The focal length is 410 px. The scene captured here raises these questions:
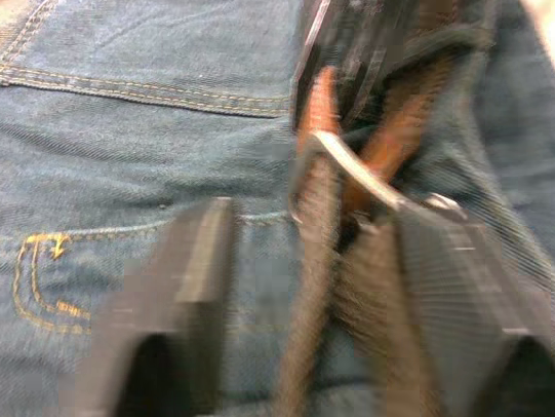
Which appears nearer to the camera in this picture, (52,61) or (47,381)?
(47,381)

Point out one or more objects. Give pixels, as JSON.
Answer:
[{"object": "brown strap", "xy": [304, 301]}]

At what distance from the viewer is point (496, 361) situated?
5.9 centimetres

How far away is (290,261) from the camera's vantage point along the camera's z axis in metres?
0.14

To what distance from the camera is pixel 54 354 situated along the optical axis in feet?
0.43

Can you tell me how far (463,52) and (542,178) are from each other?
0.207ft

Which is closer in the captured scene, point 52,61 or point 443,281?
point 443,281

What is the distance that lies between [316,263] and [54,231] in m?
0.11

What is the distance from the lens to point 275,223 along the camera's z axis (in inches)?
5.72

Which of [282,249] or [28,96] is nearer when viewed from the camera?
[282,249]

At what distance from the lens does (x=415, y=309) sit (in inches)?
3.25

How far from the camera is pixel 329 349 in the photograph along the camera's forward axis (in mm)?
108

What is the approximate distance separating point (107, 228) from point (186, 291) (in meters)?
0.10

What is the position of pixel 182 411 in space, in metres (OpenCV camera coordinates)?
(-0.015, 0.032, 0.064)

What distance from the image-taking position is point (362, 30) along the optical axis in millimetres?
124

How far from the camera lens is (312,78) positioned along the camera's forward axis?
4.86 inches

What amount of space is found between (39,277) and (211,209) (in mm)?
99

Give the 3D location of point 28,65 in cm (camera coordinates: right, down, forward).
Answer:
(-13.1, -7.6, 21.4)
